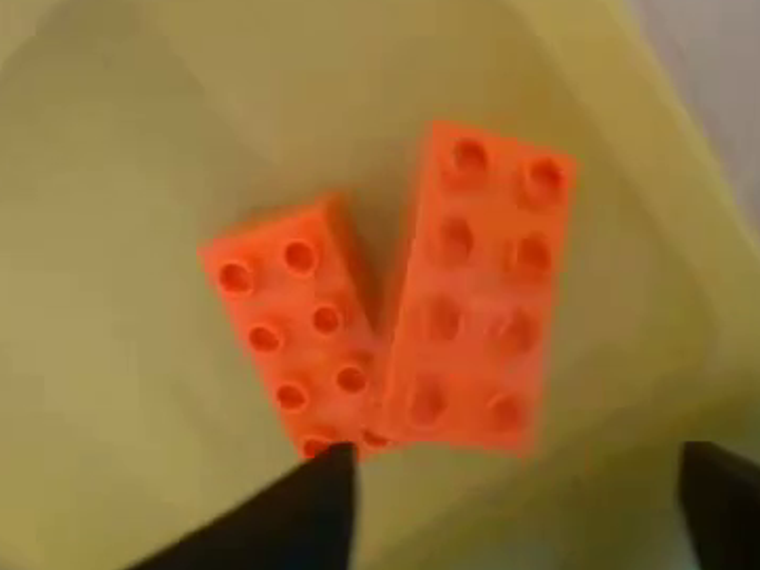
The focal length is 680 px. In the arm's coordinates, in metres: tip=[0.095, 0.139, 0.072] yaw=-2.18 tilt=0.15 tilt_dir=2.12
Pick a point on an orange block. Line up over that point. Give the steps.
Orange block: at (476, 286)
Going straight down, the gripper lands at: (515, 336)
Gap right in the image ≈ -0.009 m
Gap up in the image ≈ 0.011 m
Image right, in the arm's axes = (cos(yaw), sin(yaw)) = (cos(-2.18), sin(-2.18)) = (-0.572, -0.820)
Image up, in the arm's axes = (-sin(yaw), cos(yaw)) = (0.820, -0.572)
Move = gap right · image right + gap up · image up = -0.009 · (-0.572, -0.820) + 0.011 · (0.820, -0.572) = (0.014, 0.001) m
Goal = tip + move = (0.095, 0.139) + (0.014, 0.001) = (0.109, 0.140) m
Distance to move = √(0.014² + 0.001²) = 0.014 m
Lined up to begin with (within 0.02 m)? 0.014 < 0.02, so yes
